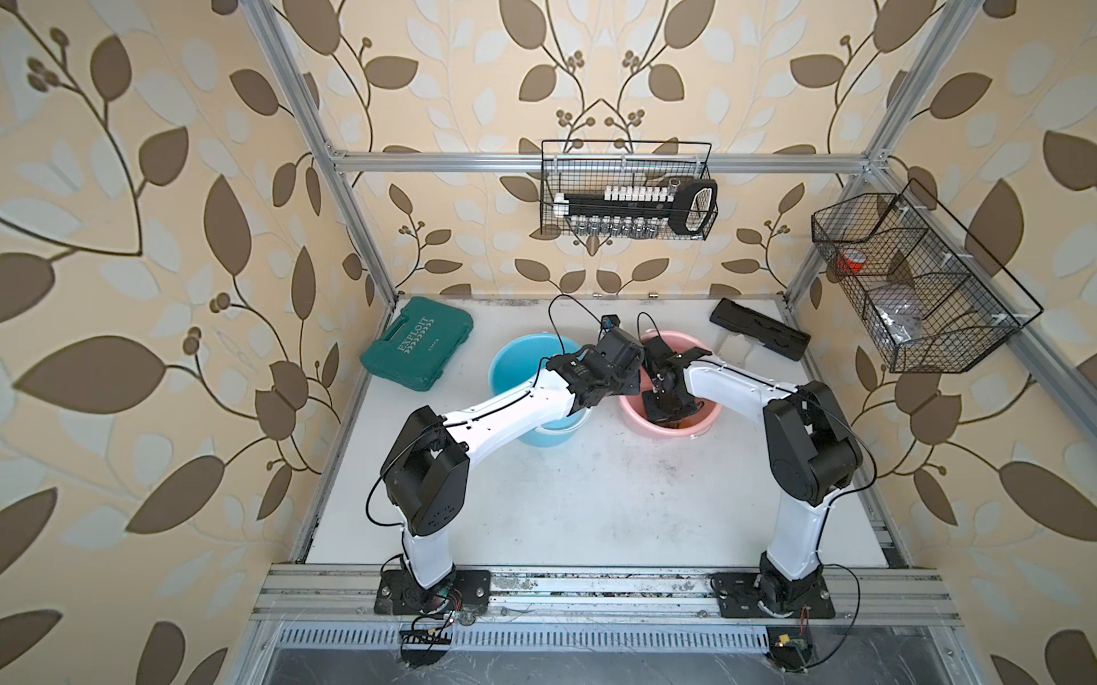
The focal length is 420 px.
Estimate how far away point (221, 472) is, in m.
0.671
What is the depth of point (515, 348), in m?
0.891
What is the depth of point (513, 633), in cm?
71.8
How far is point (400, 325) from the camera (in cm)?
112.5
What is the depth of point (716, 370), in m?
0.652
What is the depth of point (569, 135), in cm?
90.6
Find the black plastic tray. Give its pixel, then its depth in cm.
(791, 342), 109.3 cm
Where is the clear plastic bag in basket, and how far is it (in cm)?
(903, 321), 73.6 cm
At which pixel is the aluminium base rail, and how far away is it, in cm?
(291, 593), 76.6 cm
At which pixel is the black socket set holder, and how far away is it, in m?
(684, 207), 0.846 m
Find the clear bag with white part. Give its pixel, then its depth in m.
(735, 348), 1.074 m
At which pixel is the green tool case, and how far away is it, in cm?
(416, 347), 104.4 cm
